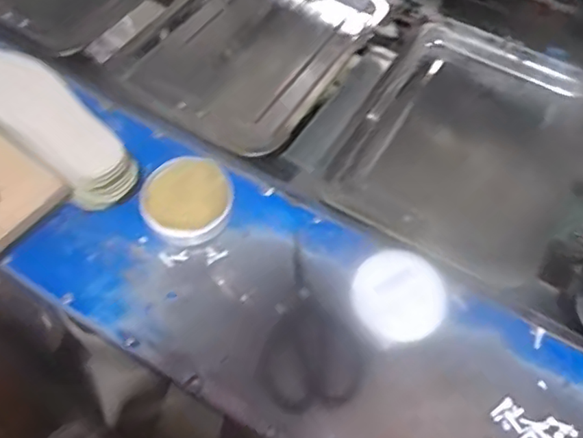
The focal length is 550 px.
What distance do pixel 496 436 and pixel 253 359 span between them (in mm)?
254

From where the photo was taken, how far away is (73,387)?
1.14 metres

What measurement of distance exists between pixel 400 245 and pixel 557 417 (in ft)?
0.77

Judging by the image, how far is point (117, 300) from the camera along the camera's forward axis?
61.7cm

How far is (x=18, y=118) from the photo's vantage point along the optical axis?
66.3cm

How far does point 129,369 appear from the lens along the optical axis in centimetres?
117.3

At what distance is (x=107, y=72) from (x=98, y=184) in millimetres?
198

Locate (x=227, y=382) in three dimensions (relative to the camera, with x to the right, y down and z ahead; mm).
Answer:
(-64, 164, 565)

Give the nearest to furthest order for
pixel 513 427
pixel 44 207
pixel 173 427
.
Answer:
pixel 513 427
pixel 44 207
pixel 173 427

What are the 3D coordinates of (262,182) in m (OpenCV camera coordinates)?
(-0.035, -0.046, 0.688)

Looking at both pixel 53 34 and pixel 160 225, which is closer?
pixel 160 225

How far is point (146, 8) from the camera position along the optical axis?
83.9cm

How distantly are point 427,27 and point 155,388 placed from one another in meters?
0.88

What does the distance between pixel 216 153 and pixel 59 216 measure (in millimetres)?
200

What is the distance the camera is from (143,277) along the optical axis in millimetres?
634

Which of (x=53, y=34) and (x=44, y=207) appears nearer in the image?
(x=44, y=207)

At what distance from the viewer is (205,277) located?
2.065ft

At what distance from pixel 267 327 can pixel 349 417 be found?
126 mm

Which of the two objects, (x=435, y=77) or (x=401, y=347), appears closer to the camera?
(x=401, y=347)

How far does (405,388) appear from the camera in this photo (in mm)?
559

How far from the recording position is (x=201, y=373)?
0.57m

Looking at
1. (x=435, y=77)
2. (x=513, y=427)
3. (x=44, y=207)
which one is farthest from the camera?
(x=435, y=77)

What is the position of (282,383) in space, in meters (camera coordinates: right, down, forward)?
(-0.008, 0.165, 0.560)
